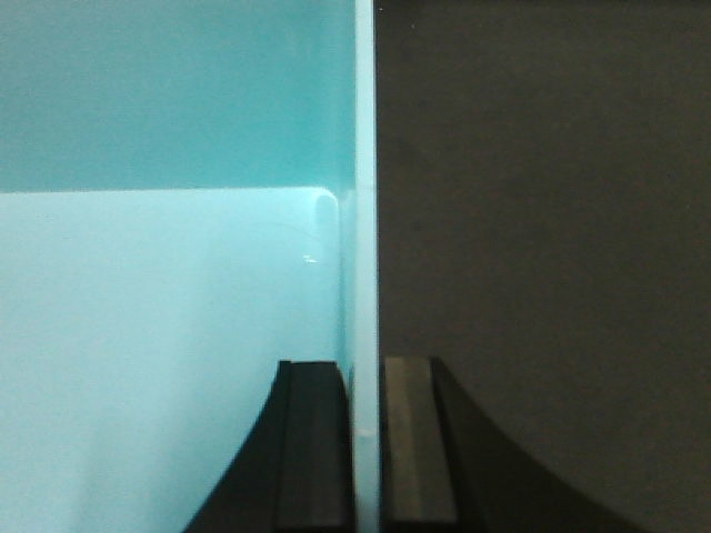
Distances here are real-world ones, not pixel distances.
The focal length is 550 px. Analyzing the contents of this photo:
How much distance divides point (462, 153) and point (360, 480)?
59.8cm

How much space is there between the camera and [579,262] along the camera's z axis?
54.7cm

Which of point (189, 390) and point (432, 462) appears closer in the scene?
point (432, 462)

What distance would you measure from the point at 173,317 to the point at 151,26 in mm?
109

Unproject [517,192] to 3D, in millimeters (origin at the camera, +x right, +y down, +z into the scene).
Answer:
(179, -62, 615)

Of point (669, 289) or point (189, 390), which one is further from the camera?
point (669, 289)

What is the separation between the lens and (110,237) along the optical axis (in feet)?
0.737

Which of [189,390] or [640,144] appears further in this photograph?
[640,144]

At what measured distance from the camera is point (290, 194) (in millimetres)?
239

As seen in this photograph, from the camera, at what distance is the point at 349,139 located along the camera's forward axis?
0.186m

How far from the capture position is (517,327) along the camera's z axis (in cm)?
50.2

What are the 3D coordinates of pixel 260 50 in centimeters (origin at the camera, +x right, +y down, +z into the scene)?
(-3.7, -7.6, 21.3)

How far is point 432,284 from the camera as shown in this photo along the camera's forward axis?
1.746 feet

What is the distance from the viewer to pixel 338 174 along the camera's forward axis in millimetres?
228

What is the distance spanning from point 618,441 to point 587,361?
0.230 feet

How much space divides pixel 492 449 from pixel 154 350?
156 millimetres

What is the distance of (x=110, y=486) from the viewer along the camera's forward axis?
20.3cm

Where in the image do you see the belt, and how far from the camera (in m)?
(544,222), 0.585 m
